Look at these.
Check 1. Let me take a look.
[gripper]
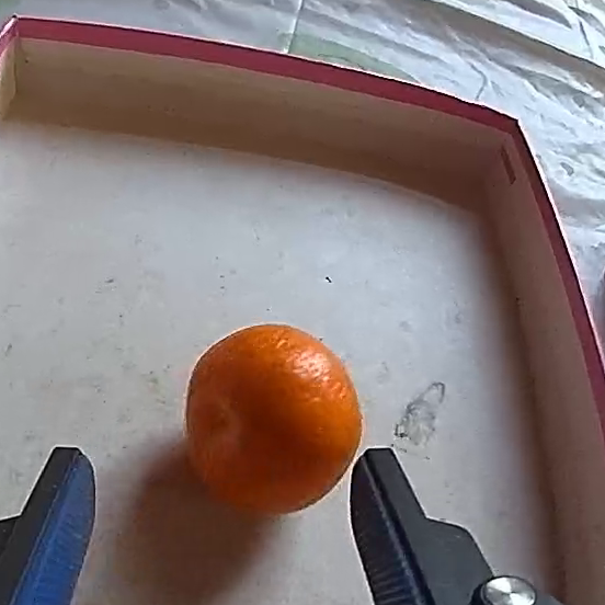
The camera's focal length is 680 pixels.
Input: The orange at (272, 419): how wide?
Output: 1.4 inches.
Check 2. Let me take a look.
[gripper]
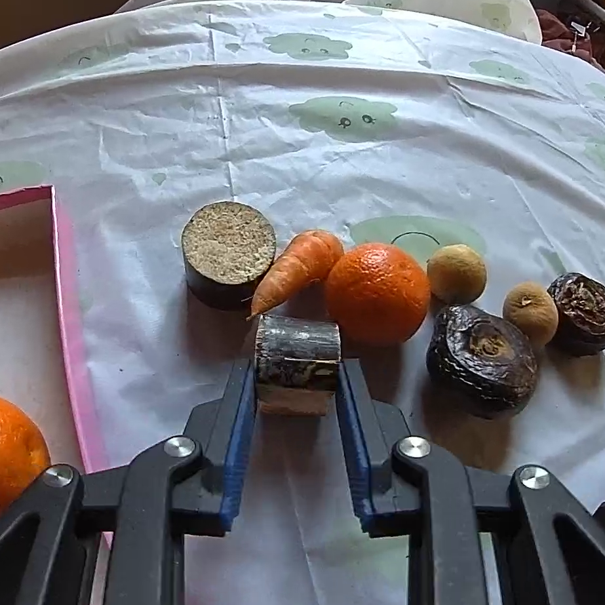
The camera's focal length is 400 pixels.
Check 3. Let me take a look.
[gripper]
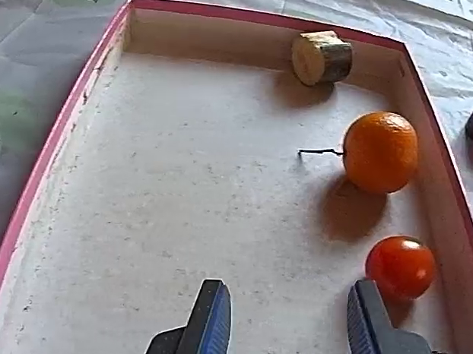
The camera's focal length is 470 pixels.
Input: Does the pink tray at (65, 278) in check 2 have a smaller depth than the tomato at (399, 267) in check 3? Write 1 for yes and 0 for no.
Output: 1
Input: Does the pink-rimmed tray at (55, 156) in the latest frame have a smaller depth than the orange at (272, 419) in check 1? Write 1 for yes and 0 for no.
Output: 0
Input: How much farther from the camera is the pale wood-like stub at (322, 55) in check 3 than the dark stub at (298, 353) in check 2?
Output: 6.1 inches.
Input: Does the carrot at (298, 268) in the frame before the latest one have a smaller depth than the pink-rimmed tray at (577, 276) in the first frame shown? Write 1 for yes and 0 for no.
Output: 1
